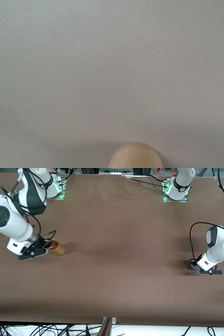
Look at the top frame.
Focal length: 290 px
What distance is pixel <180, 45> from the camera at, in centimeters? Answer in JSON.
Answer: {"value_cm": 39.1}
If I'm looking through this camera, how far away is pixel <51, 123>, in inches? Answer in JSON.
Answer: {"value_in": 16.7}
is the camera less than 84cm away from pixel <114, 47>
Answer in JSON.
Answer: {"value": true}
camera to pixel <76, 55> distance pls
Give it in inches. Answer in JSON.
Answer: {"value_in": 16.1}
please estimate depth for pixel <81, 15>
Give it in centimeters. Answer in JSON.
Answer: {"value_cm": 40.3}
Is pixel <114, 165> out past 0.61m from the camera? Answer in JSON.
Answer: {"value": false}
